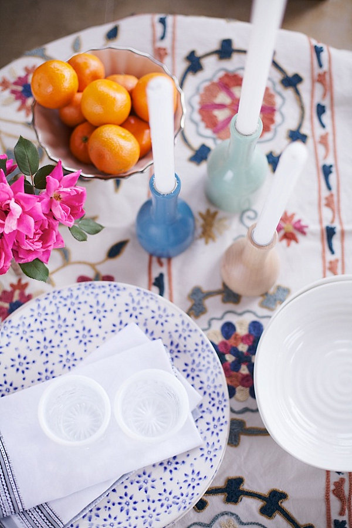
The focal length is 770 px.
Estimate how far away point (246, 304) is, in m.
0.997
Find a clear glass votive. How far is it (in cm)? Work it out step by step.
Position in the image: (74, 410)
Edges: (39, 400), (109, 420)
Size in pixels = sqrt((109 - 39)^2 + (420 - 400)^2) = 73 px
True size ≈ 8.1 cm
Distance = focal length * true size / size in pixels = 770 * 8.1 / 73 = 85.4 cm
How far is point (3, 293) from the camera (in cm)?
98.9
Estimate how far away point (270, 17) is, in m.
0.712
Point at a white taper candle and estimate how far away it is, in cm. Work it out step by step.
Position in the image: (162, 131)
Edges: (158, 76), (165, 193)
Size in pixels = sqrt((165 - 158)^2 + (193 - 76)^2) = 117 px
True size ≈ 11.5 cm
Distance = focal length * true size / size in pixels = 770 * 11.5 / 117 = 75.7 cm
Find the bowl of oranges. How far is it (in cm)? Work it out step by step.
Position in the image: (98, 110)
Edges: (33, 119), (183, 100)
Size in pixels = sqrt((183 - 33)^2 + (119 - 100)^2) = 151 px
True size ≈ 18.5 cm
Distance = focal length * true size / size in pixels = 770 * 18.5 / 151 = 94.3 cm
